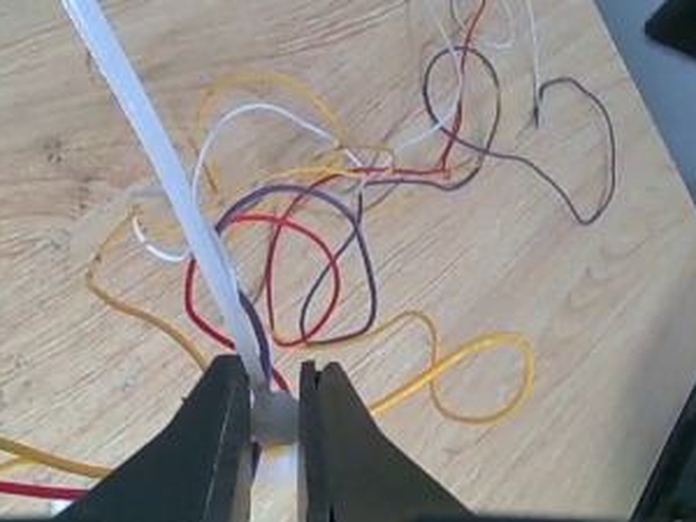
does the point at [370, 321] exceed 8 in in distance from the camera yes
What depth would a depth sensor at the camera report for the point at [604, 135] in inches? 24.9 in
How distant is the point at [527, 221] from the point at [604, 135] in inches? 5.0 in
Where along the depth axis is the point at [643, 381], counting from the camera in inches? 23.6 in
The point at [497, 226] to the point at [110, 154], how far in inches? 9.7 in
What's the z-distance of the point at [172, 274] from the camera in inches? 14.2 in
The point at [497, 226]: less than 35 in from camera? yes
